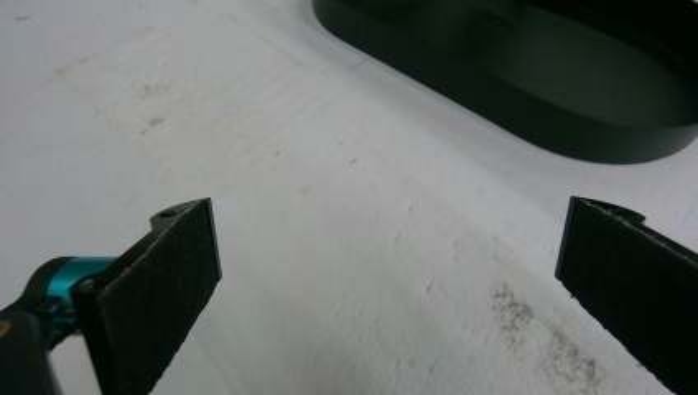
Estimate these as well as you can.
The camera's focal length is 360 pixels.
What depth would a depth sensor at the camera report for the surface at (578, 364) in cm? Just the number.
14.3

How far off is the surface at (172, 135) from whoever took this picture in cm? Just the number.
21.5

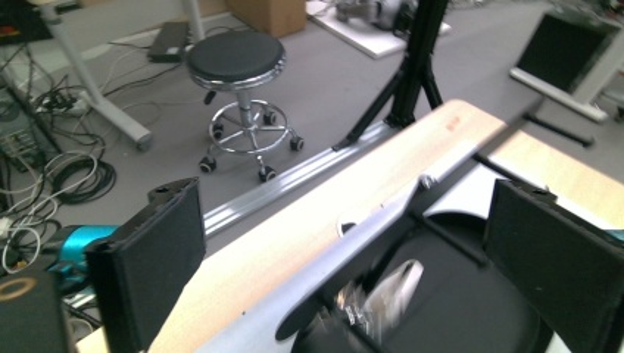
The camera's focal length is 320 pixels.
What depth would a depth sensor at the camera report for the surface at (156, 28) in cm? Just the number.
204.7

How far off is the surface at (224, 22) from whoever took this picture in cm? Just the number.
217.6

